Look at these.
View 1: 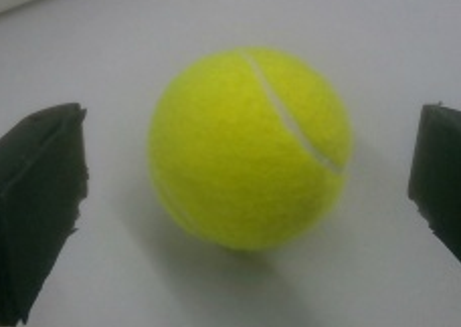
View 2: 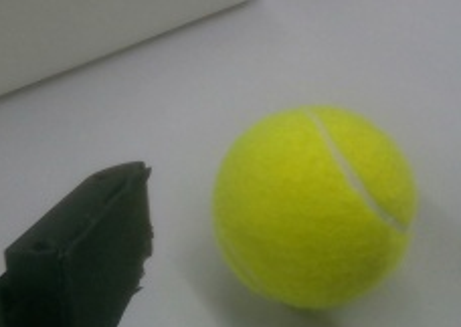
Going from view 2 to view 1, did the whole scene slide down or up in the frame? up
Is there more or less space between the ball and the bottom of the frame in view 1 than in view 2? more
